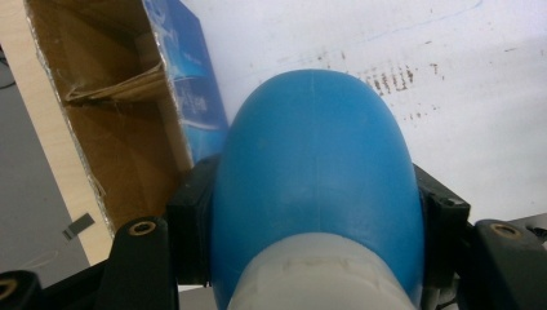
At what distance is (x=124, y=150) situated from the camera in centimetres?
30.7

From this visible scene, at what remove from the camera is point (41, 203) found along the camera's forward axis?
1160 mm

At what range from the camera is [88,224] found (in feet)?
1.53

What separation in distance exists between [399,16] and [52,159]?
56.4 cm

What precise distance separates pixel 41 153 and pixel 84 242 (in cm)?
90.9

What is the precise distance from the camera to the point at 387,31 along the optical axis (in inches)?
14.63

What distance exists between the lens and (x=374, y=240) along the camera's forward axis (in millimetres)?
67

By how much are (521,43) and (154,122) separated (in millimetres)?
500

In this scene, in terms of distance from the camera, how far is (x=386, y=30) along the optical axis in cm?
37.1

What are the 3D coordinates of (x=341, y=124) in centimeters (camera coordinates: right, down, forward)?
(1.9, -0.8, 7.8)

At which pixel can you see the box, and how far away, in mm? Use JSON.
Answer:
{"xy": [121, 129], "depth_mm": 310}

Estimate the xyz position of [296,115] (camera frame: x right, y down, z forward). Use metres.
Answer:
(0.006, -0.011, 0.079)

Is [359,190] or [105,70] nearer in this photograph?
[359,190]

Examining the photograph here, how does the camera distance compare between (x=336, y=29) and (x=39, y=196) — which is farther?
(x=39, y=196)

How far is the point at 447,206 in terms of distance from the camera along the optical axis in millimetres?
73

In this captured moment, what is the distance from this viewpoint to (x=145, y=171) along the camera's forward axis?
334 millimetres

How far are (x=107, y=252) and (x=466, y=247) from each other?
0.54 metres

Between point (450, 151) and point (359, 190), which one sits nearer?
point (359, 190)
